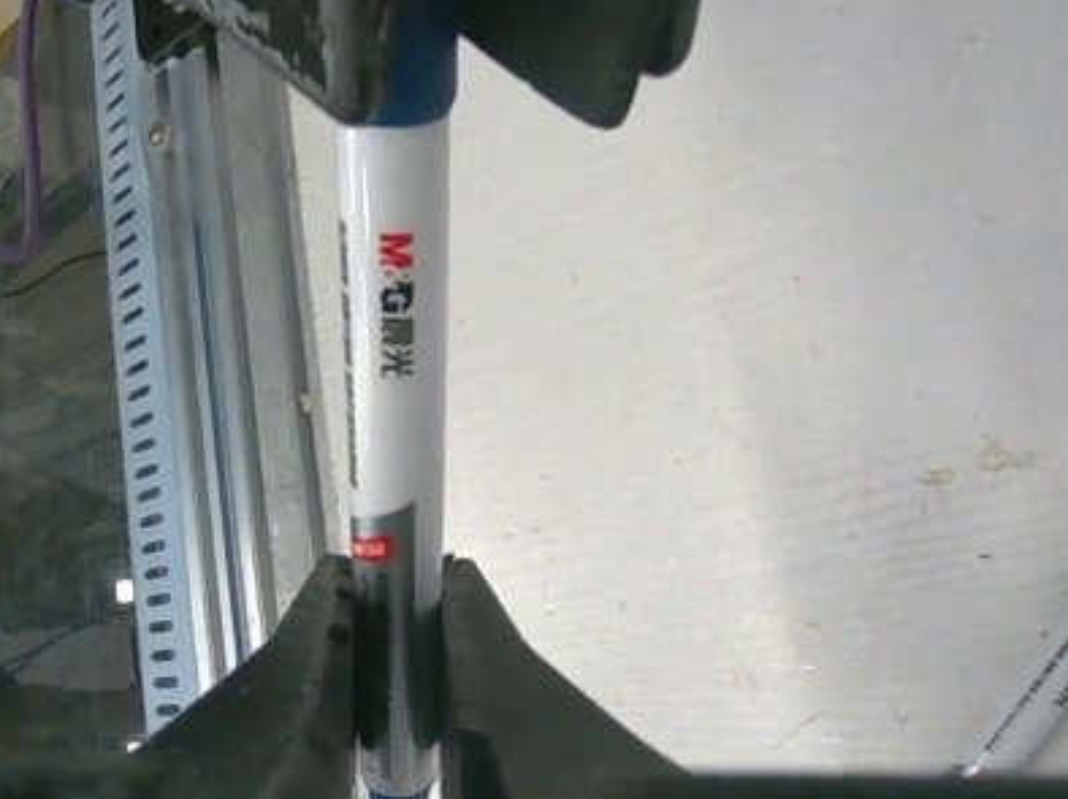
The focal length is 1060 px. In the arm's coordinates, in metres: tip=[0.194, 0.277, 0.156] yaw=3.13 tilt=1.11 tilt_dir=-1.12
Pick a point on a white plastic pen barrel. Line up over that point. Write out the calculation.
White plastic pen barrel: pixel (394, 171)
Where the gripper would land: (794, 555)
Gap right in the picture ~ 0.040 m (as if seen from straight overhead; perspective puts the point's pixel left of the landing spot)
Gap up in the picture ~ 0.039 m
Picture right, in the arm's axes = (cos(yaw), sin(yaw)) = (cos(3.13), sin(3.13)) = (-1.000, 0.012)
Picture up, in the arm's axes = (-sin(yaw), cos(yaw)) = (-0.012, -1.000)
Move = gap right * picture right + gap up * picture up = 0.040 * (-1.000, 0.012) + 0.039 * (-0.012, -1.000) = (-0.040, -0.039) m
Target = tip + move = (0.194, 0.277) + (-0.040, -0.039) = (0.154, 0.238) m
Distance to move = sqrt((-0.040)**2 + (-0.039)**2) = 0.056 m
Lined up before moving (within 0.02 m)? 0.056 >= 0.02, so no
